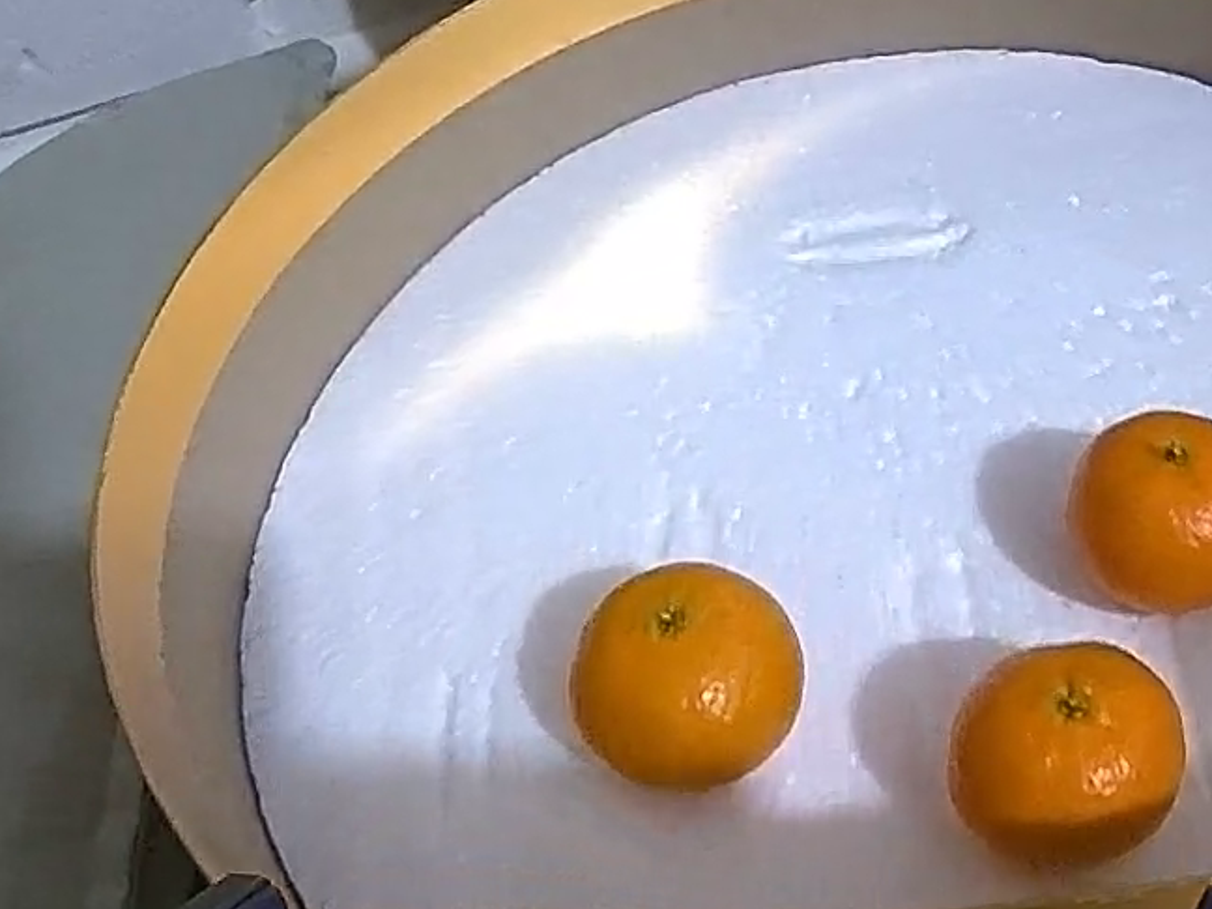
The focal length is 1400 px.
The small orange near (692, 653) has a width of 47 millimeters.
From the viewpoint of this photo, the small orange near (692, 653) is 271 millimeters away.
